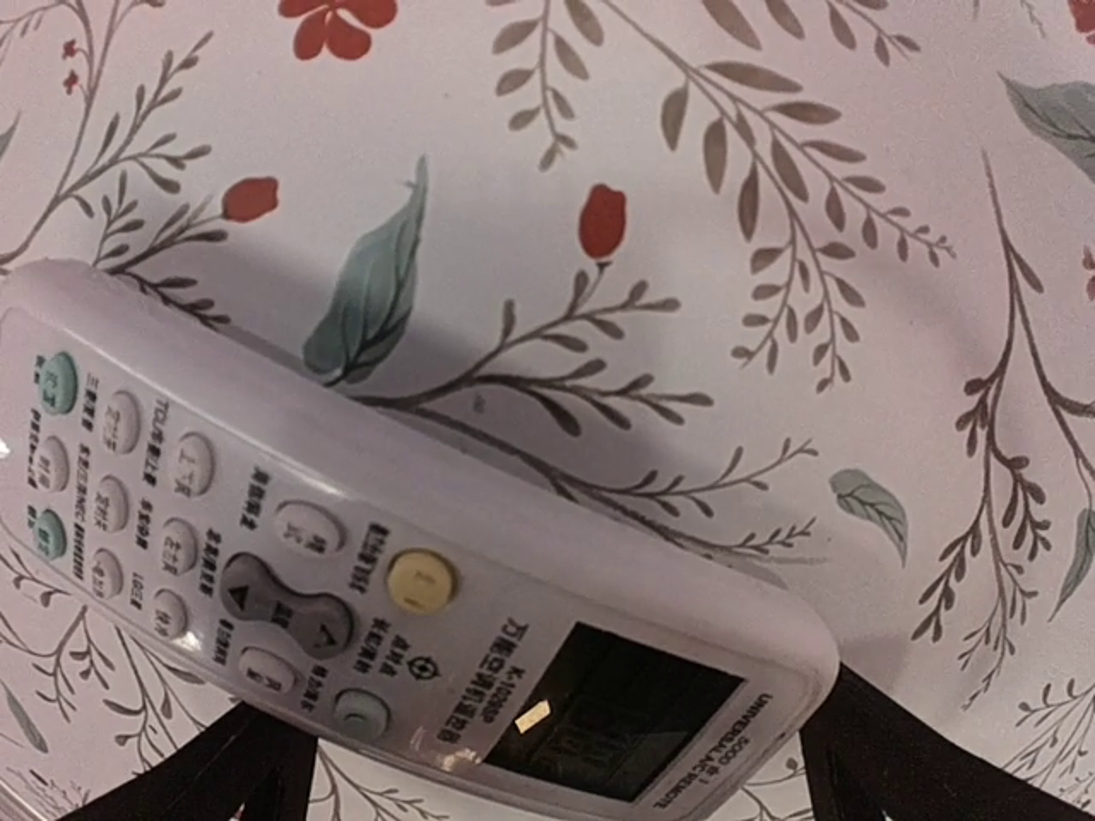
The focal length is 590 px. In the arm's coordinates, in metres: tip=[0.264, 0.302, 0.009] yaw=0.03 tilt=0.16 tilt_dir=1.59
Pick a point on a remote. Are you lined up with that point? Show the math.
Remote: pixel (481, 633)
Going straight down, the gripper lands at: (557, 709)
Offset right in the image ≈ -0.009 m
Offset up in the image ≈ 0.033 m
Image right, in the arm's axes = (cos(yaw), sin(yaw)) = (cos(0.03), sin(0.03)) = (1.000, 0.030)
Image up, in the arm's axes = (-sin(yaw), cos(yaw)) = (-0.030, 1.000)
Move = offset right × image right + offset up × image up = -0.009 × (1.000, 0.030) + 0.033 × (-0.030, 1.000) = (-0.010, 0.033) m
Goal = tip + move = (0.264, 0.302) + (-0.010, 0.033) = (0.254, 0.335) m
Distance to move = √((-0.010)² + 0.033²) = 0.034 m
Lined up (within 0.02 m)? 0.034 ≥ 0.02, so no
